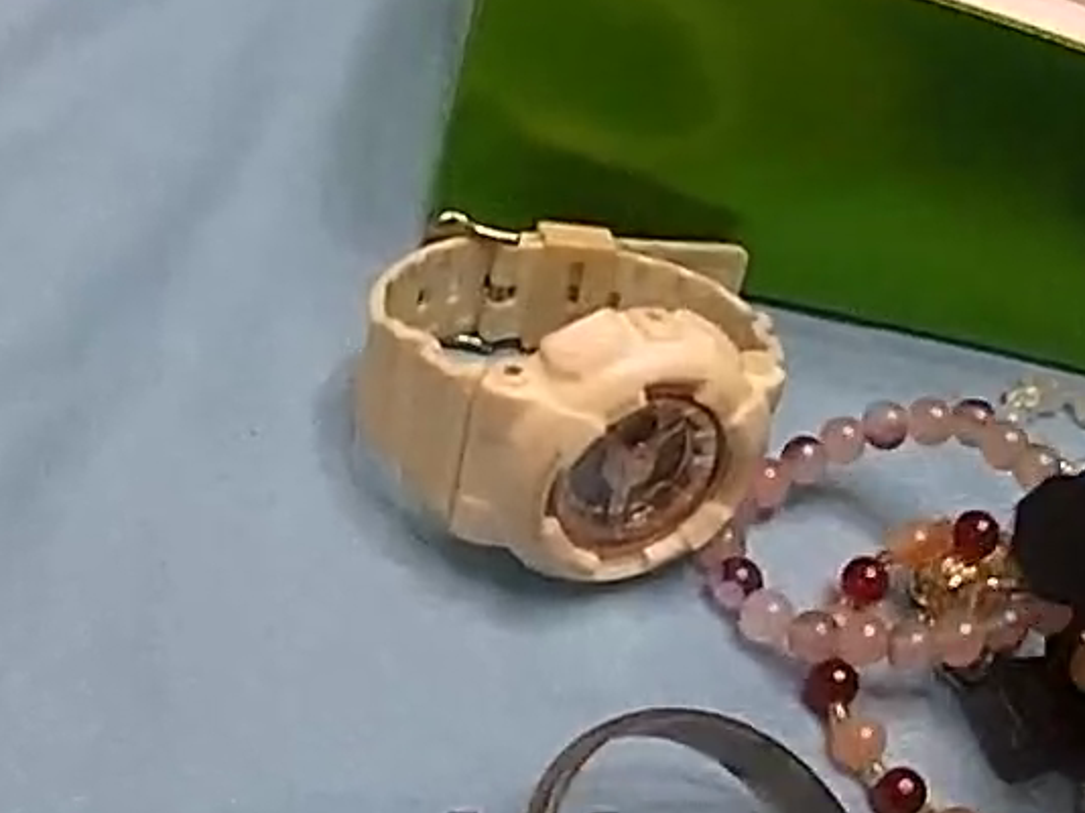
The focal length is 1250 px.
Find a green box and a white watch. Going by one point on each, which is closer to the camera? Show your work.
Green box: at (1004, 72), depth ≈ 19.4 cm
White watch: at (563, 393), depth ≈ 16.5 cm
Compare the depths: 16.5 < 19.4
Closer: white watch
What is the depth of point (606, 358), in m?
0.17
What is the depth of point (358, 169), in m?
0.24
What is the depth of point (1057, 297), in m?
0.23
